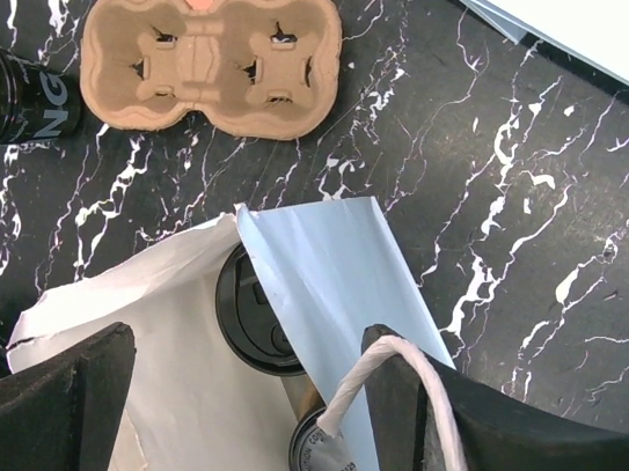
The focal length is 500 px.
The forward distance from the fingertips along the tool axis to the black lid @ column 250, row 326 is 83 mm.
